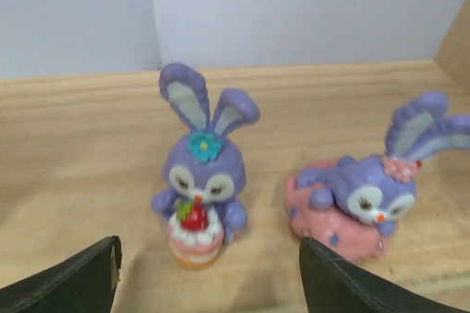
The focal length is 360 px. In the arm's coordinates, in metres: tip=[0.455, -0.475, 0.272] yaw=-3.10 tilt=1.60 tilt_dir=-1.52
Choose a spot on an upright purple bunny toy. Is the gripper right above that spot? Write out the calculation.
Upright purple bunny toy: pixel (199, 183)
Where the gripper would land: (208, 280)
Offset right in the picture ≈ -0.005 m
Offset up in the picture ≈ 0.022 m
Picture right, in the arm's axes = (cos(yaw), sin(yaw)) = (cos(-3.10), sin(-3.10)) = (-0.999, -0.042)
Picture up, in the arm's axes = (-sin(yaw), cos(yaw)) = (0.042, -0.999)
Move = offset right * picture right + offset up * picture up = -0.005 * (-0.999, -0.042) + 0.022 * (0.042, -0.999) = (0.006, -0.022) m
New position = tip + move = (0.455, -0.475) + (0.006, -0.022) = (0.461, -0.497) m
Distance to move = sqrt(0.006^2 + (-0.022)^2) = 0.023 m
Lined up (within 0.02 m)? 0.023 >= 0.02, so no
